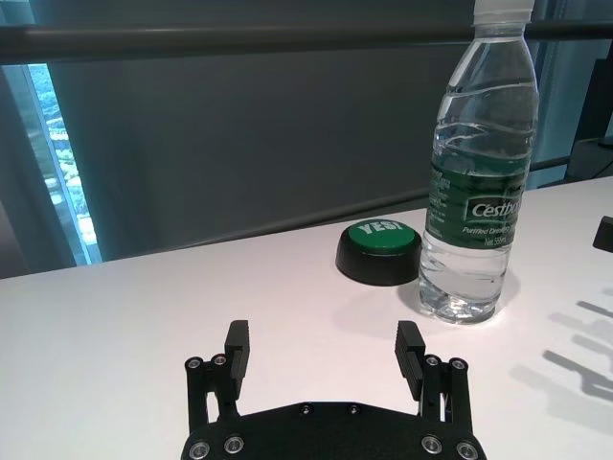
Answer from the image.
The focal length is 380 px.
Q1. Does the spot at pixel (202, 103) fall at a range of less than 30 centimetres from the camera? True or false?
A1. False.

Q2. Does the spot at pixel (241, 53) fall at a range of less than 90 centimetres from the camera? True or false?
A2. True.

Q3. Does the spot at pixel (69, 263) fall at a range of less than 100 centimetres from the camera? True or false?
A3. True.

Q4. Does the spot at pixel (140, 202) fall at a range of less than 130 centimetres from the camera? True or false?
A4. True.

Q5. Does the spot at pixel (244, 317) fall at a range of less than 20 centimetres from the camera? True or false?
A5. False.

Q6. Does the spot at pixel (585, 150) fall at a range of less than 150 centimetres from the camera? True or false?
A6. True.

